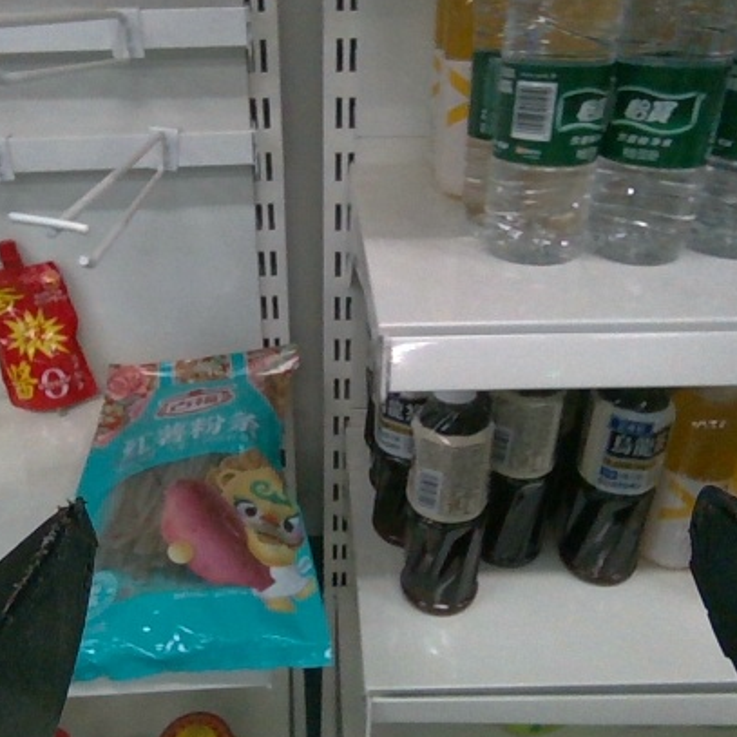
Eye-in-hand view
**Question:** the dark green label seen at x=553, y=102 how wide
Give it in centimeters. A rough figure will do.
**Answer:** 6 cm

**Question:** Tell me how far into the scene the dark green label seen at x=553, y=102 sits, measured from the camera. Give it in centimeters. A rough figure will do.
**Answer:** 40 cm

